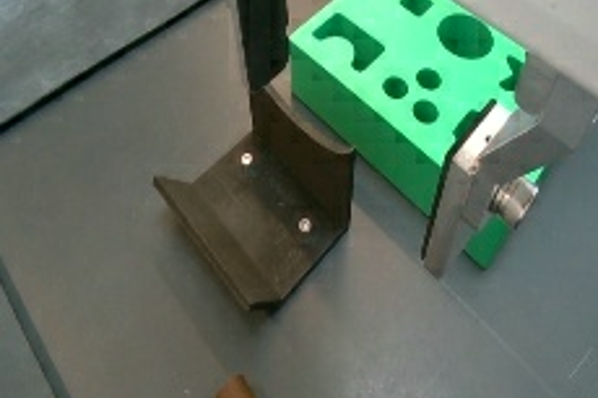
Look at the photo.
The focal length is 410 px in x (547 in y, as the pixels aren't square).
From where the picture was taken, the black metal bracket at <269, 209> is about thirty-five centimetres away.
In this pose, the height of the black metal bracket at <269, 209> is six centimetres.
